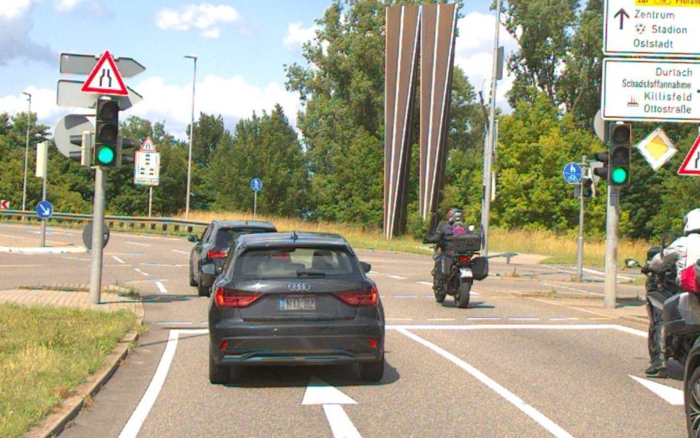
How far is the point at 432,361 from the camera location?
13255 mm

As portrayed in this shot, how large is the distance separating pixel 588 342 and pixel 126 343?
232 inches

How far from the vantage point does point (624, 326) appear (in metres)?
18.0

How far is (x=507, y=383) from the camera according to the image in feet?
38.1

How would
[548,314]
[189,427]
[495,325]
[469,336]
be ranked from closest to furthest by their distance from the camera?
[189,427], [469,336], [495,325], [548,314]

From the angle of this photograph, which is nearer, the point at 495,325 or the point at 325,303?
the point at 325,303

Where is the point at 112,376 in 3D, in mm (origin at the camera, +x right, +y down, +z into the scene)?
(-2401, 1511, 12188)

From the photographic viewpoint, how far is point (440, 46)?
6327cm

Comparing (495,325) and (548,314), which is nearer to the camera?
(495,325)

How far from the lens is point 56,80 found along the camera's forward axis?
20.9 meters

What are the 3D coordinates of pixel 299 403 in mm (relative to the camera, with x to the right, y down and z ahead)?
(-440, 1527, 10509)

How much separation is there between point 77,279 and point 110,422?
62.9 feet

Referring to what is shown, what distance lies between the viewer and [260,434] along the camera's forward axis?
8848 mm

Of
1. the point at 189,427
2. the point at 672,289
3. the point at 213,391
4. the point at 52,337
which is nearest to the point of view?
the point at 189,427

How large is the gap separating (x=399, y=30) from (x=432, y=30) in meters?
1.89

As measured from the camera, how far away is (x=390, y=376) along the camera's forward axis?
11729mm

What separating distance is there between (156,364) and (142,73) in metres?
9.27

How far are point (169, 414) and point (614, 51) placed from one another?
597 inches

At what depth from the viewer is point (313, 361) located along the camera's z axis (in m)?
11.0

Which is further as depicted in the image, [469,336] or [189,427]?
[469,336]

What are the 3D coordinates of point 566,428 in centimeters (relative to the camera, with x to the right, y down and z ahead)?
(162, 149, 905)

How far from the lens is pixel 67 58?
833 inches

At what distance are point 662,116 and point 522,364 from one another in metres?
10.7
